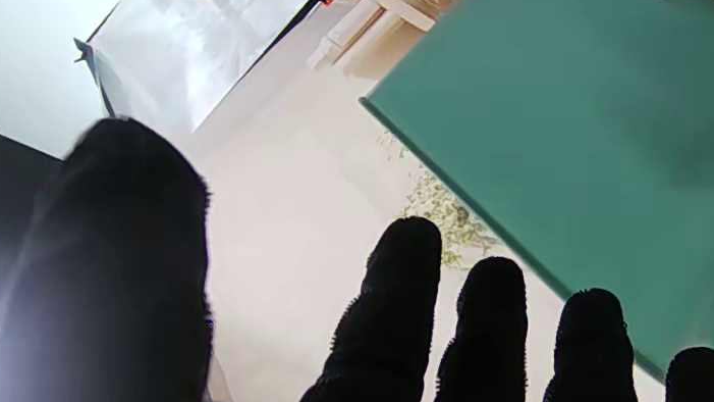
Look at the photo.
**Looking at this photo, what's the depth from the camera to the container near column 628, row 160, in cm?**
Roughly 21.8 centimeters

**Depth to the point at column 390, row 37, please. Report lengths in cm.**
Roughly 99.2 centimeters

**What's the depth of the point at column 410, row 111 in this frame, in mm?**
Roughly 306 millimeters

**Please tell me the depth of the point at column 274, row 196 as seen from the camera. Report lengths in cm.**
Roughly 101.6 centimeters

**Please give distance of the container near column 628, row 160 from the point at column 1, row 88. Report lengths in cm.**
Roughly 314.7 centimeters

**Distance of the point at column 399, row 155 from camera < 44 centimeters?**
No

